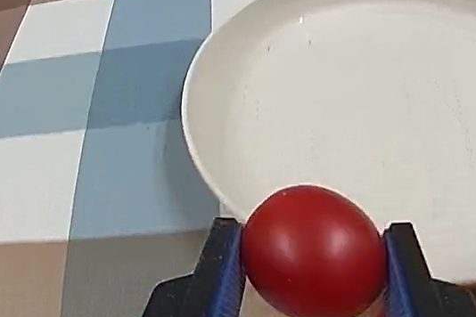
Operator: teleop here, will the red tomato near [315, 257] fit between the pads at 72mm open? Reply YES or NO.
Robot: YES.
